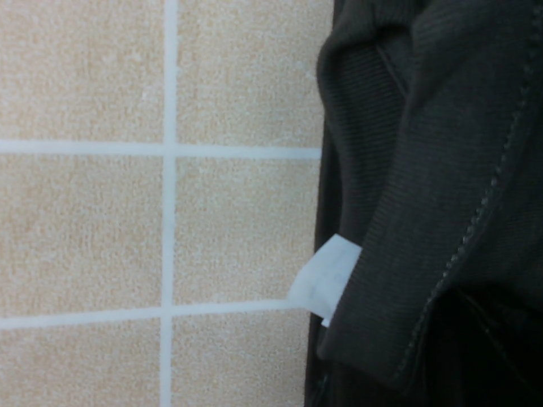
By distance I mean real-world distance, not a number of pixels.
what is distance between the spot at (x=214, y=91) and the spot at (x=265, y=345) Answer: 0.07 metres
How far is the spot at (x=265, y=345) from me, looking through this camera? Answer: 0.13 metres
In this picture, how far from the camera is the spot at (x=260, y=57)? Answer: 0.11 metres
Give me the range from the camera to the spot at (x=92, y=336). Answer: 0.12 metres
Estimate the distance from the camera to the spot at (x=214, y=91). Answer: 0.11 metres
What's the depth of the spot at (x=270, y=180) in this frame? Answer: 0.12 metres
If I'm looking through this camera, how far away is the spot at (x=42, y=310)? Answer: 0.11 metres
